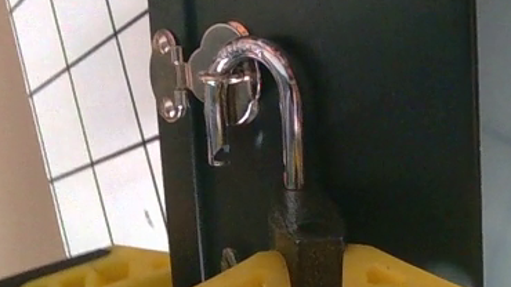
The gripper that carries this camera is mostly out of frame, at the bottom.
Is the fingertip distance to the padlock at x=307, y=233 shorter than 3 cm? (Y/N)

Y.

